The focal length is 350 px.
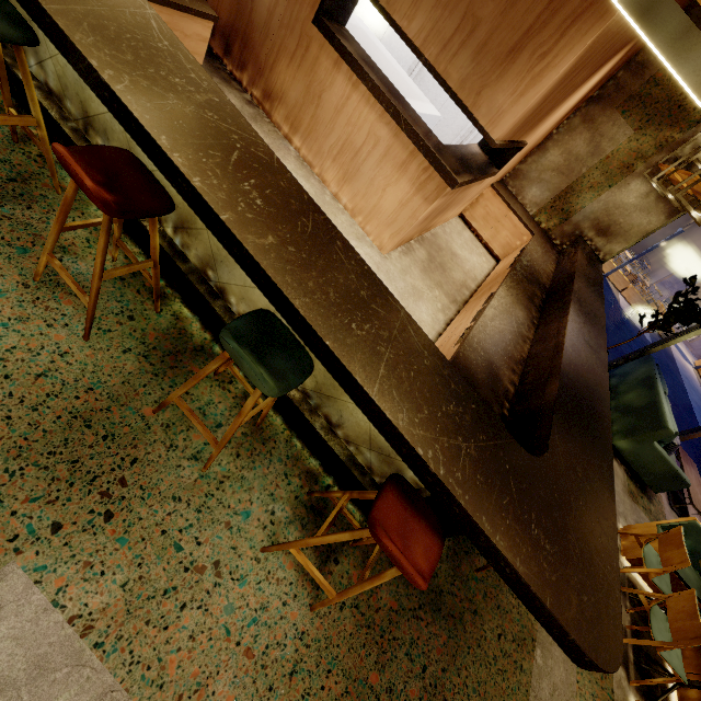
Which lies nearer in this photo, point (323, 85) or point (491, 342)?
point (491, 342)

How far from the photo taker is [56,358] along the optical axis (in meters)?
1.87

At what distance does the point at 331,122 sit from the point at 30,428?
4.00 metres

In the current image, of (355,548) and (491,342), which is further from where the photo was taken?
(491,342)

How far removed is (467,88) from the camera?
3219 millimetres

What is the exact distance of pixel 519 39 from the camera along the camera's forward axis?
2.90 meters

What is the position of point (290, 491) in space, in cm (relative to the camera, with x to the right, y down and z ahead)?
(-38, 91, 226)

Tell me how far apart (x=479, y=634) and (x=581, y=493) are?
4.75 feet

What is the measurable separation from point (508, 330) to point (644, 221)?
15.5ft

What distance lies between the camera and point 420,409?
1.51m

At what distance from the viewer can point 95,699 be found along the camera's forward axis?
1396 millimetres

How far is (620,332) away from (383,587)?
43.9 ft

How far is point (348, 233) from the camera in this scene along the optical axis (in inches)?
164

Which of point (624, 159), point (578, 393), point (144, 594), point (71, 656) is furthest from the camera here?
point (624, 159)

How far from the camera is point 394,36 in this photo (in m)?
6.63

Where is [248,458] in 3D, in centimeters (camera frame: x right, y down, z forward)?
(-64, 68, 220)

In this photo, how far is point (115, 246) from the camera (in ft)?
7.07

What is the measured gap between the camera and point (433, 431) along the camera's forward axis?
149cm

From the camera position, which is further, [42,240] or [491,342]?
[491,342]

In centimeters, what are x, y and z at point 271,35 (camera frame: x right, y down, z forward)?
(-89, -353, 392)

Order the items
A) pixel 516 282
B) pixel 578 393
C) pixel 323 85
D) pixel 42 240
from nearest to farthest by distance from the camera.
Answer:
pixel 42 240 < pixel 578 393 < pixel 323 85 < pixel 516 282

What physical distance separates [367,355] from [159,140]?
3.90 feet

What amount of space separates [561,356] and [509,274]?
1.81 meters
